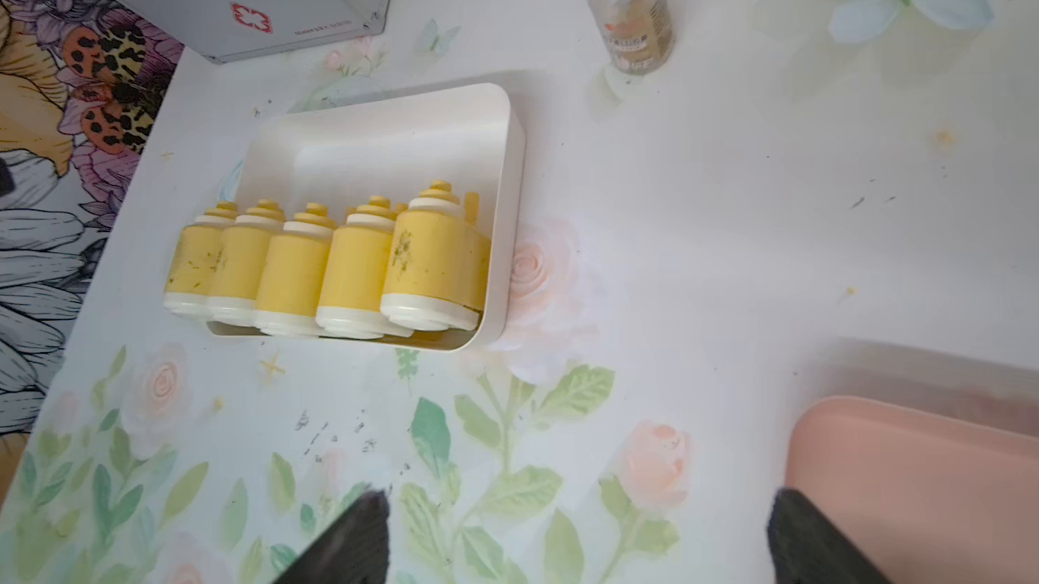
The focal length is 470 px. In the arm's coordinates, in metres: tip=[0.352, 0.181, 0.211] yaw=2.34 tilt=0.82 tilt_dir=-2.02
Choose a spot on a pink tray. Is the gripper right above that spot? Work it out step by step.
Pink tray: at (1034, 539)
Spot straight below the gripper: (699, 434)
Error right in the image ≈ 0.148 m
Error up in the image ≈ -0.038 m
Image right, in the arm's axes = (cos(yaw), sin(yaw)) = (cos(2.34), sin(2.34)) = (-0.696, 0.718)
Image up, in the arm's axes = (-sin(yaw), cos(yaw)) = (-0.718, -0.696)
Move = error right × image right + error up × image up = 0.148 × (-0.696, 0.718) + (-0.038) × (-0.718, -0.696) = (-0.076, 0.133) m
Goal = tip + move = (0.352, 0.181) + (-0.076, 0.133) = (0.276, 0.314) m
Length of the move = √((-0.076)² + 0.133²) = 0.153 m
Lined up (within 0.02 m)? 0.153 ≥ 0.02, so no
